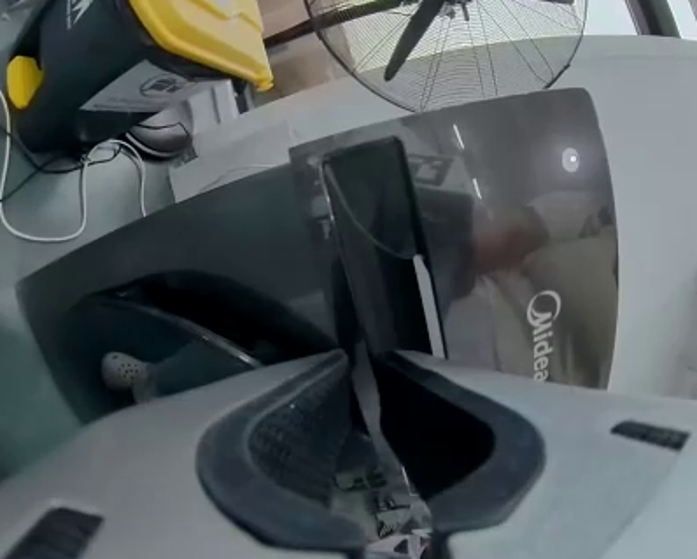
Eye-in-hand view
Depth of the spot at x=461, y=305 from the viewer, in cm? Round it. It's roughly 12cm from the lens.
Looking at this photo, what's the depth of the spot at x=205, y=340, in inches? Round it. Roughly 7in.
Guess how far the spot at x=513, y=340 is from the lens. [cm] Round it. Maybe 12cm.
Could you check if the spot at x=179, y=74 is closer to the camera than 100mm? no
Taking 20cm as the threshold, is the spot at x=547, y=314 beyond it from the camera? no
